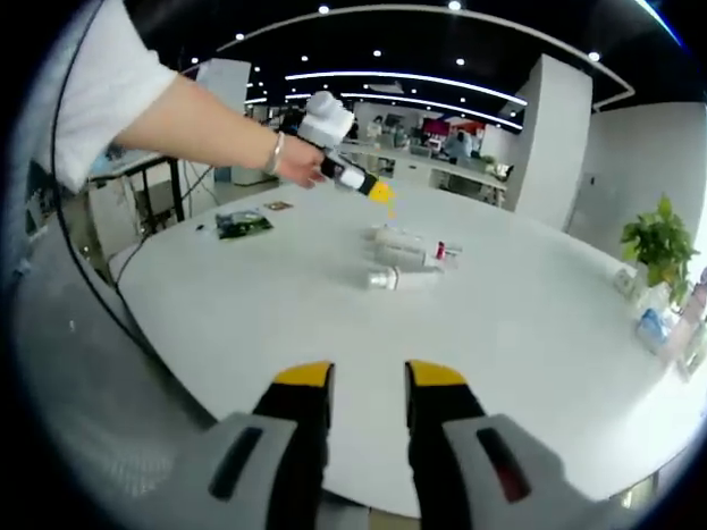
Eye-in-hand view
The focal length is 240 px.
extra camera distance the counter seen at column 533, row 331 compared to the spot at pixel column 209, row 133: 7.9 cm.
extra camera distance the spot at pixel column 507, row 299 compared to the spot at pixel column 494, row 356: 10.5 cm.
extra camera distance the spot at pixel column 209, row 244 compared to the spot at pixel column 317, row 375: 30.2 cm.
